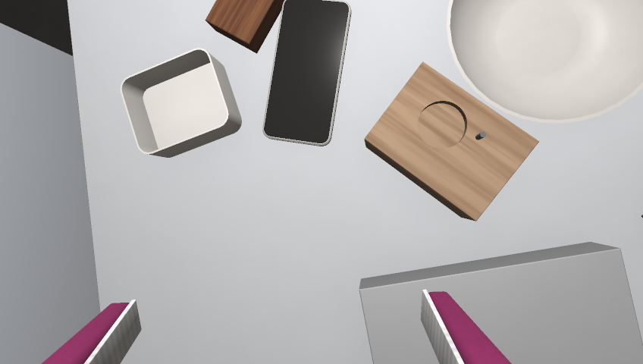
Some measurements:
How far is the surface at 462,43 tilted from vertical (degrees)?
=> 45
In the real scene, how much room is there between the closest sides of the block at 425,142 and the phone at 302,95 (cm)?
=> 4
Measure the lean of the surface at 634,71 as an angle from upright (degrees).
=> 35
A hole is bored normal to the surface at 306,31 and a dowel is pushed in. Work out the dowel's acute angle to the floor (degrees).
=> 90
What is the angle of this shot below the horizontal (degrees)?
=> 82
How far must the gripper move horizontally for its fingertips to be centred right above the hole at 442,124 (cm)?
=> 12
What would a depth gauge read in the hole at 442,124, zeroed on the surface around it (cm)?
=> 1
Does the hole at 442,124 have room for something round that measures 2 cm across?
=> Yes.
